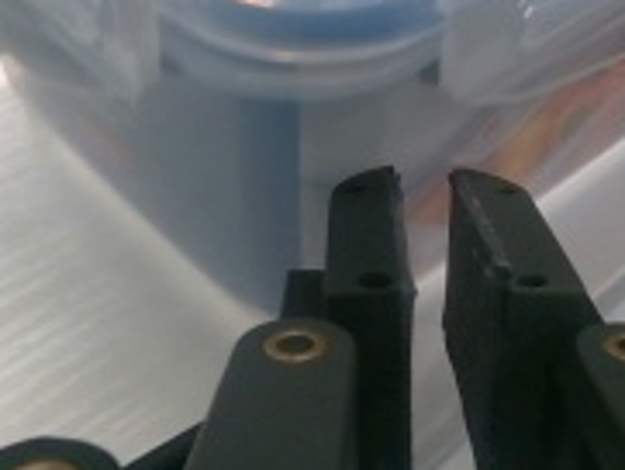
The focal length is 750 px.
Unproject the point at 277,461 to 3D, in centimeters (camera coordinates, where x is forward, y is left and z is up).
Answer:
(5.8, 0.3, -1.8)

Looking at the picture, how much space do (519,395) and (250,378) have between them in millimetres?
30

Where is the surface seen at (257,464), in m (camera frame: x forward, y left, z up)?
(0.058, 0.004, -0.018)

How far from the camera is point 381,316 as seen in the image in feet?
0.268

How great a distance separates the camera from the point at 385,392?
0.082 meters

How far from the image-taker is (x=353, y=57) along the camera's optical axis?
0.292 feet

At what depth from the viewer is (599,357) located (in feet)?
0.228

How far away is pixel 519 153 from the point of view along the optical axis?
0.154 m

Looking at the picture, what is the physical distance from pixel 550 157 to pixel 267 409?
11.7 centimetres

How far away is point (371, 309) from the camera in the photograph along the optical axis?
0.081m

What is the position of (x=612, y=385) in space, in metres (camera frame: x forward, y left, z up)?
(0.066, -0.027, -0.014)

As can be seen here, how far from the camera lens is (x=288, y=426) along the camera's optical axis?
6.2cm

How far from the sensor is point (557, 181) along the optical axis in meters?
0.167

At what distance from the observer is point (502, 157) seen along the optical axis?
0.148 meters
